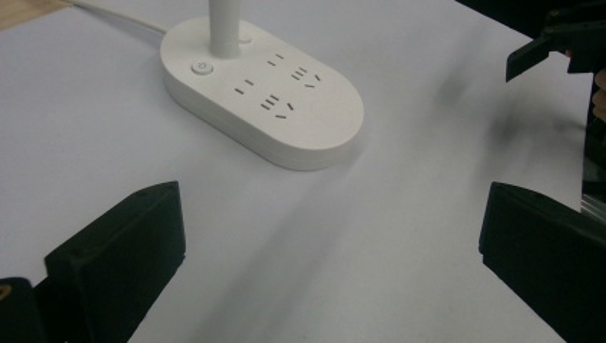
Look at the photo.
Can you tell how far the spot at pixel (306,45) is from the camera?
331 millimeters.
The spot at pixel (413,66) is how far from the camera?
351 millimeters.
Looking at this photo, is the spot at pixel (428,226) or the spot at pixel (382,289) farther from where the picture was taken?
The spot at pixel (428,226).
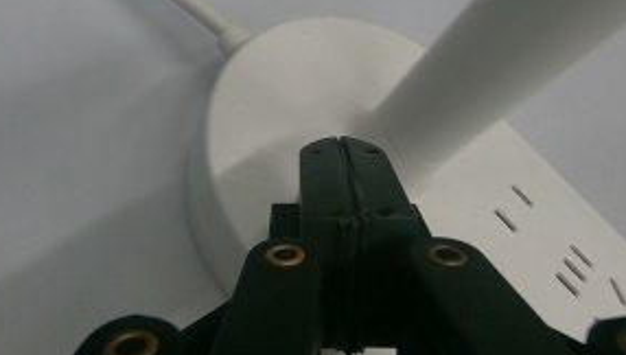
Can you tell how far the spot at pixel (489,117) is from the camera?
101 millimeters.
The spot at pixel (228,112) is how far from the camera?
119 millimeters.
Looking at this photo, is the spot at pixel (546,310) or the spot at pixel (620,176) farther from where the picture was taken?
The spot at pixel (620,176).
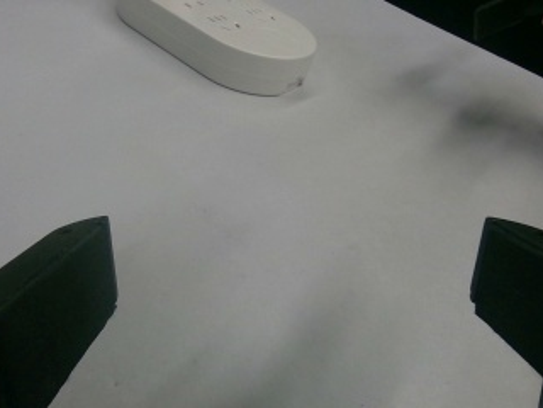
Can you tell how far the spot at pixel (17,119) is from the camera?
189 millimeters.
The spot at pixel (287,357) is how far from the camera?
146 millimeters.
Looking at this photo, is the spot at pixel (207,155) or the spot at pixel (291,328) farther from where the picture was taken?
The spot at pixel (207,155).
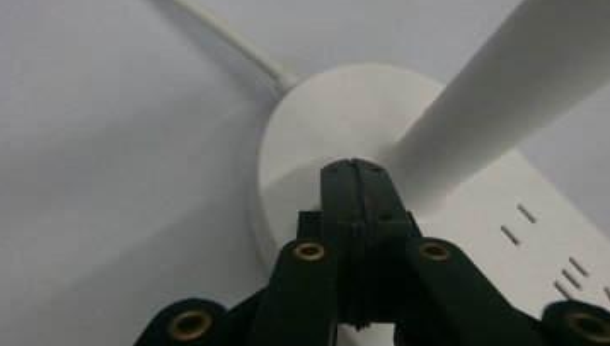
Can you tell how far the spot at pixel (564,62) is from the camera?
62 millimeters.
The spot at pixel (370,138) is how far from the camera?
126 millimeters.
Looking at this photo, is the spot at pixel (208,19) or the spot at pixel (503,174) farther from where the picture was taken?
The spot at pixel (208,19).
